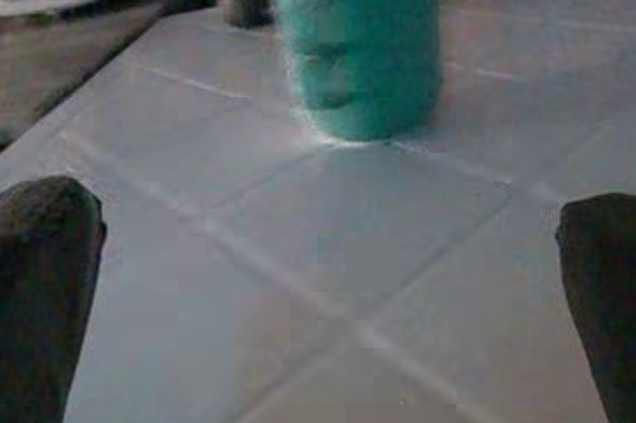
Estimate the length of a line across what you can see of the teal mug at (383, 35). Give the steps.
Real size: about 7.3 cm
Edges: (286, 50), (438, 27)
Size in the image = sqrt((438 - 286)^2 + (50 - 27)^2) = 154 px
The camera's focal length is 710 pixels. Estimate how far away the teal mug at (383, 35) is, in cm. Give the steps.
Distance from the camera = focal length * real size / size in the image = 710 * 7.3 / 154 = 33.7 cm
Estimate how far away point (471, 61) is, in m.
0.453
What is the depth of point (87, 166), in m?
0.412
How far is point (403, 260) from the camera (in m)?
0.259
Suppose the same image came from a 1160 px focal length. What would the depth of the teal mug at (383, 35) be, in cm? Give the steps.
Distance from the camera = focal length * real size / size in the image = 1160 * 7.3 / 154 = 55.0 cm
